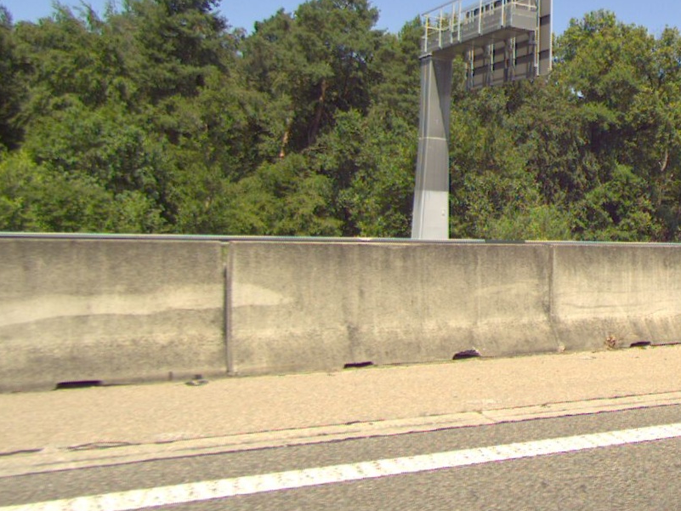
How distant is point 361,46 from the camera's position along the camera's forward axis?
62.4 m

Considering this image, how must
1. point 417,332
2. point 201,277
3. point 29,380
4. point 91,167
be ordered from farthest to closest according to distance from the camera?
point 91,167 > point 417,332 > point 201,277 > point 29,380

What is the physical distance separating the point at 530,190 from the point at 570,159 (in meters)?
36.3

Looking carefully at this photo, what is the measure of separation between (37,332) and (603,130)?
233ft

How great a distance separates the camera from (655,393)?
6.82 m

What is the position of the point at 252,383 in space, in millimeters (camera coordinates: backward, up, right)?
(-7407, -1022, -691)

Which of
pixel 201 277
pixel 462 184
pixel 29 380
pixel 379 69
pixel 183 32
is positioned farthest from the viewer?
pixel 379 69

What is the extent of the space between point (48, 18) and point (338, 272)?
78334mm

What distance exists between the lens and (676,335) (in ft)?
31.3

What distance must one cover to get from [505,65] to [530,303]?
1955 centimetres

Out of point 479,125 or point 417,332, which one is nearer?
point 417,332

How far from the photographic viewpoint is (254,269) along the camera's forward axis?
8058 mm

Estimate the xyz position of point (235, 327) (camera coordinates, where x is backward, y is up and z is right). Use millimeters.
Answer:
(-7957, -618, -890)

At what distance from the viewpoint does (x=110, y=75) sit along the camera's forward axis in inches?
2247

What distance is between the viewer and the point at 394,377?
7.44 meters

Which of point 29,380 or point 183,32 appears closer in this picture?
point 29,380

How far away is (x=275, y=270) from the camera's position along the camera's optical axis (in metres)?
8.11

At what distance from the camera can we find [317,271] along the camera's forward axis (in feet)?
26.9

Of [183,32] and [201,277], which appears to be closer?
[201,277]

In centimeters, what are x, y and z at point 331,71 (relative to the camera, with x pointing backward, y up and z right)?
(-6709, 1384, -57)

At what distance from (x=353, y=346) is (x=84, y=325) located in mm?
2285

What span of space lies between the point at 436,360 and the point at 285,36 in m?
60.7

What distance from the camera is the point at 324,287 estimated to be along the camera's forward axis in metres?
8.24
